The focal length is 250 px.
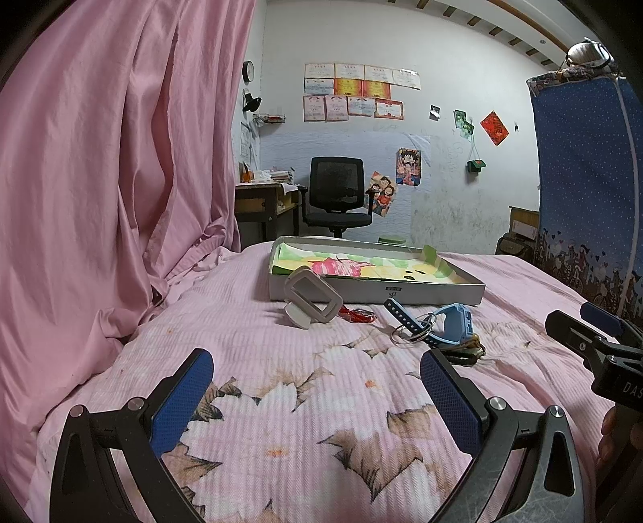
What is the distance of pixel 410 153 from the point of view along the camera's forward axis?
6.568ft

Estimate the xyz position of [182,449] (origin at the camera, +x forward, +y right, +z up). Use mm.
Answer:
(102, -78, -97)

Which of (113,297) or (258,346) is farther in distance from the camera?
(113,297)

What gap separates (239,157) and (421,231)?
1.773m

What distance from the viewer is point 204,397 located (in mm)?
142

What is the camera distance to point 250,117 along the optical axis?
165.5 cm

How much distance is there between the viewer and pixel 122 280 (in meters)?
0.375

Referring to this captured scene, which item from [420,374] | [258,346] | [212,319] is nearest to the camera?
[420,374]

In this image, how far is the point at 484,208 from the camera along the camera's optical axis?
212.0 centimetres

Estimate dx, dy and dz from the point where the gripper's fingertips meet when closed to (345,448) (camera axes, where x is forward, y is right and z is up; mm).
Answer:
(-19, 15, -57)

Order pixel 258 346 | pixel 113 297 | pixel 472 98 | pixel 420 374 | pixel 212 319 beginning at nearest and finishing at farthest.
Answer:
pixel 420 374 → pixel 258 346 → pixel 212 319 → pixel 113 297 → pixel 472 98

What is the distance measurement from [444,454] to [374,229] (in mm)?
2297

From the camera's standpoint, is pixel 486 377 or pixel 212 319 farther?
pixel 212 319

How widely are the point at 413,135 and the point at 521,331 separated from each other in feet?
7.551

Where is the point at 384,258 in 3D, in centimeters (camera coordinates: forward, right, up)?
(55.5, 15.3, 5.1)

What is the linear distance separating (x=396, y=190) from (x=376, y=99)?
3.038 feet

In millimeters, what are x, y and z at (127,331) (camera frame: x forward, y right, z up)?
(350, -352, -94)

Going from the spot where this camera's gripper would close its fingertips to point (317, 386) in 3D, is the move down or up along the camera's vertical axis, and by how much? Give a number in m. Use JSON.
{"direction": "down", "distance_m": 0.037}

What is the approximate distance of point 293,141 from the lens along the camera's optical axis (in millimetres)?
2005

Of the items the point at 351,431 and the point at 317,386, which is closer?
the point at 351,431

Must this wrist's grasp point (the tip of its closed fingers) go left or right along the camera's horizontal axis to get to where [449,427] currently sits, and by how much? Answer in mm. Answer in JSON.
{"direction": "right", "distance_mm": 49}

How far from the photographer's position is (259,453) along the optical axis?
0.110 meters

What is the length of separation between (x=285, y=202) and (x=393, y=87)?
5.395ft

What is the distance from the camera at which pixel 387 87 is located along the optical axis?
177.3 centimetres

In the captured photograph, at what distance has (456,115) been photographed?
5.919ft

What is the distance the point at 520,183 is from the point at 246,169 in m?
2.886

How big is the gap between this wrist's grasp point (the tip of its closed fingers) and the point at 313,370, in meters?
0.054
